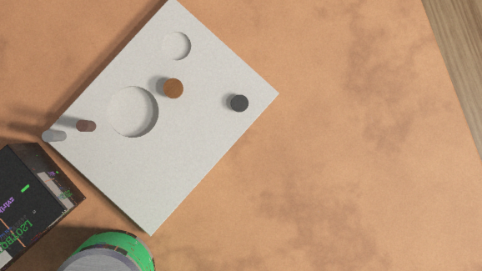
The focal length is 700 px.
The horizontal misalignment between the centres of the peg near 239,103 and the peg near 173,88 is 60 millimetres.
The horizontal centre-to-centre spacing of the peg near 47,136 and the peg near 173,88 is 107 millimetres.
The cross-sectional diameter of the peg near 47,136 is 9 millimetres.
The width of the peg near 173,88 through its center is 18 millimetres.
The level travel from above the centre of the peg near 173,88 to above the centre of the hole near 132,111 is 41 millimetres.
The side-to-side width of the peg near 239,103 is 16 millimetres.
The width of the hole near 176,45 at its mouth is 26 millimetres.
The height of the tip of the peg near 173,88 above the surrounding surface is 15 millimetres.
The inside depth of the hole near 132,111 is 12 millimetres.
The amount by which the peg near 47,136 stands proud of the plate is 58 millimetres.
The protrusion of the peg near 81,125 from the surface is 48 millimetres.
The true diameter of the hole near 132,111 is 46 millimetres.
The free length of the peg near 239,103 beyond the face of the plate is 9 millimetres.
